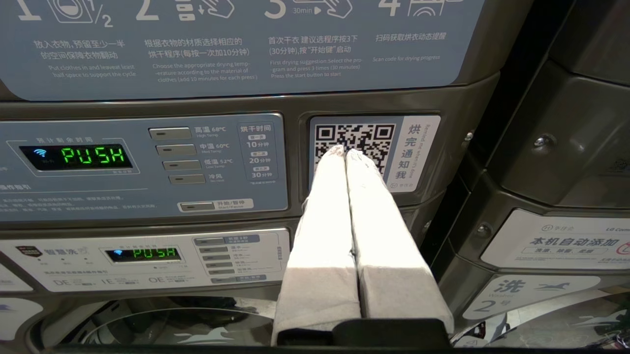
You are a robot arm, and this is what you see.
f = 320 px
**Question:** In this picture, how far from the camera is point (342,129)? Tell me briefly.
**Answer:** Somewhere near 9.6 inches.

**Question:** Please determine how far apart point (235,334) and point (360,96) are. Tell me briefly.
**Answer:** approx 19.7 inches

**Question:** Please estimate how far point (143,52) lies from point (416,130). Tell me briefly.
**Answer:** Straight line: 7.6 inches.

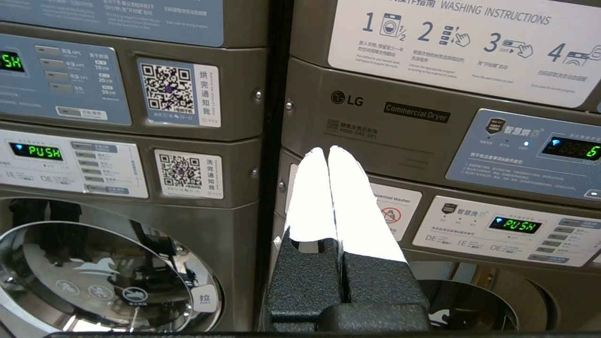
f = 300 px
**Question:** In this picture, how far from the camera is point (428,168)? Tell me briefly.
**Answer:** Somewhere near 15.9 inches.

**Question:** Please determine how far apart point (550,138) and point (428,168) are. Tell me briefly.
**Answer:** approx 5.5 inches

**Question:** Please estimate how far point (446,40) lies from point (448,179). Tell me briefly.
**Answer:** Straight line: 7.2 inches.

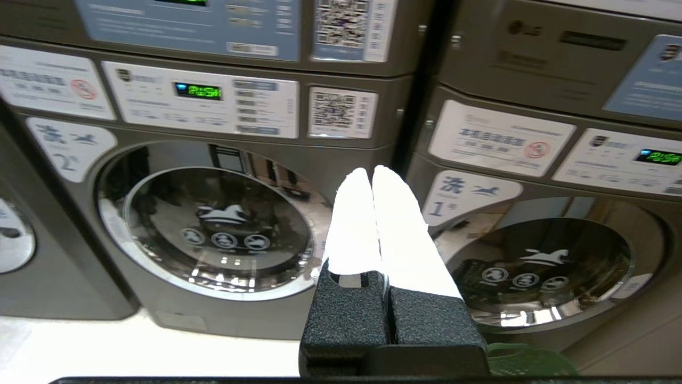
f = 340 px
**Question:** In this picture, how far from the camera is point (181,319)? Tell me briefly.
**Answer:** Somewhere near 43.4 inches.

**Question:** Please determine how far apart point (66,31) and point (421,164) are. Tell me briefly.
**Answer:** approx 21.9 inches

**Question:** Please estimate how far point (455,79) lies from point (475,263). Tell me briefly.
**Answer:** Straight line: 17.7 inches.

